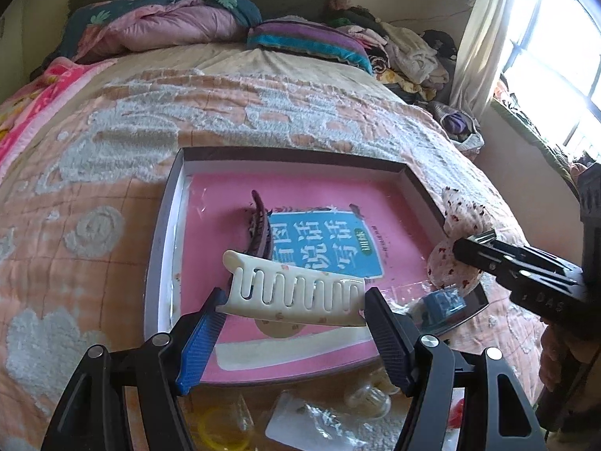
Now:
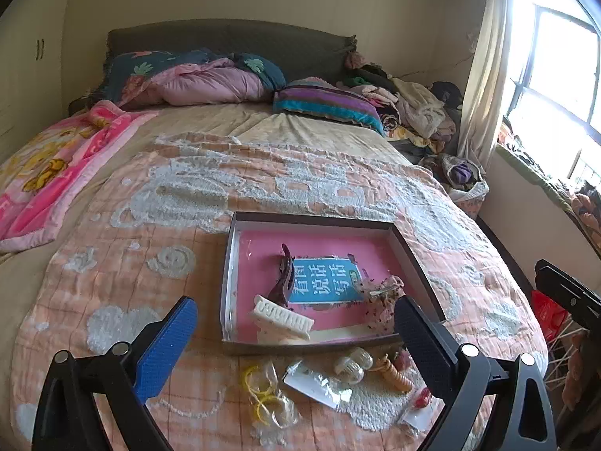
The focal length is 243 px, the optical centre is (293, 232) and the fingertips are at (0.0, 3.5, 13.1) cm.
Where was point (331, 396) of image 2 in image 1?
[342, 437]
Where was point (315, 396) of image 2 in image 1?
[318, 449]
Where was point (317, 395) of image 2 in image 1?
[320, 448]
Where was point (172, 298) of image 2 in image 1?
[91, 291]
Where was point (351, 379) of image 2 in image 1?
[374, 415]
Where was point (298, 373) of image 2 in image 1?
[289, 415]
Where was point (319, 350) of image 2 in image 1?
[320, 376]
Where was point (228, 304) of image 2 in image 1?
[165, 296]
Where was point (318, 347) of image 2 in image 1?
[320, 373]
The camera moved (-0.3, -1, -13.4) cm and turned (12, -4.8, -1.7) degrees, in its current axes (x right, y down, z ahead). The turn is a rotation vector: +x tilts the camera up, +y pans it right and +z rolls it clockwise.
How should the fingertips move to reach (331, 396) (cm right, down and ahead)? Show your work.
Match in image 1: (342, 437)
Lens distortion: too large to triangulate
Depth ~ 21.5 cm
Right of the camera ~ 4.0 cm
Down from the camera ~ 17.5 cm
Offset = (right, down, depth) - fingertips = (4.0, 17.5, 21.5) - (0.0, 3.5, 13.1) = (4.0, 14.0, 8.4) cm
Between the fingers? no
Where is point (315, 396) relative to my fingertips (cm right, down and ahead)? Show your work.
Match in image 1: (318, 449)
Lens distortion: too large to triangulate
Depth ~ 21.0 cm
Right of the camera ~ 2.3 cm
Down from the camera ~ 16.9 cm
Offset = (right, down, depth) - fingertips = (2.3, 16.9, 21.0) - (0.0, 3.5, 13.1) = (2.3, 13.4, 7.9) cm
Between the fingers? no
